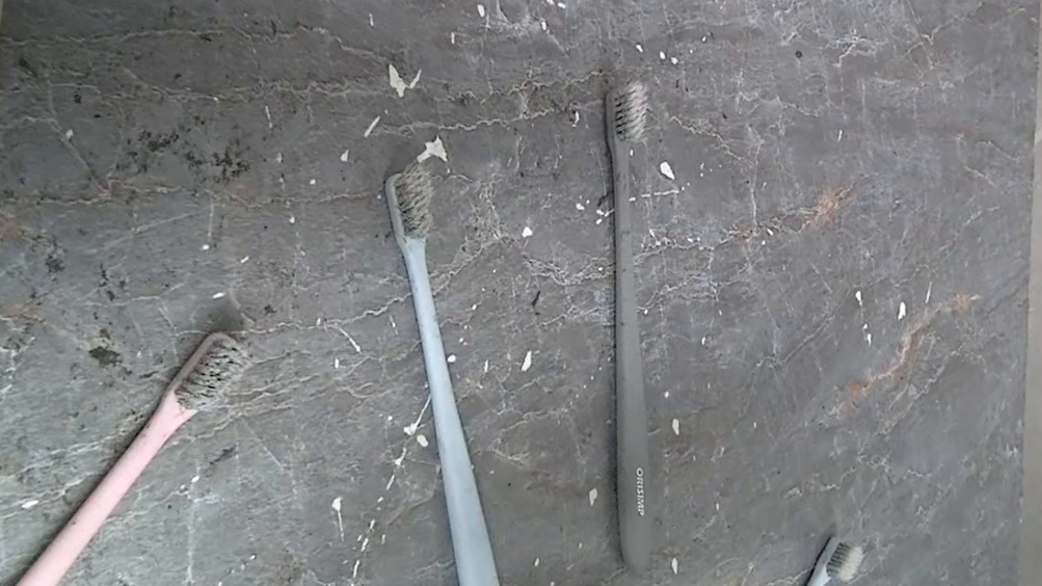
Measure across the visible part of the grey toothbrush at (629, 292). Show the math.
Actual size: about 18.5 cm
Edge pixels: (625, 85), (636, 569)
Apparent size = sqrt((636 - 625)^2 + (569 - 85)^2) = 484 px
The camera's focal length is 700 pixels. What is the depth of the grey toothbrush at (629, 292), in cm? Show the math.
Distance from the camera = focal length * actual size / apparent size = 700 * 18.5 / 484 = 26.8 cm
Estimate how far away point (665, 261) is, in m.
0.30
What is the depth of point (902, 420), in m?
0.42
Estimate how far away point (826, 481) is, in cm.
37.2
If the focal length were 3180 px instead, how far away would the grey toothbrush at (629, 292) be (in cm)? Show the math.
Distance from the camera = focal length * actual size / apparent size = 3180 * 18.5 / 484 = 121.5 cm
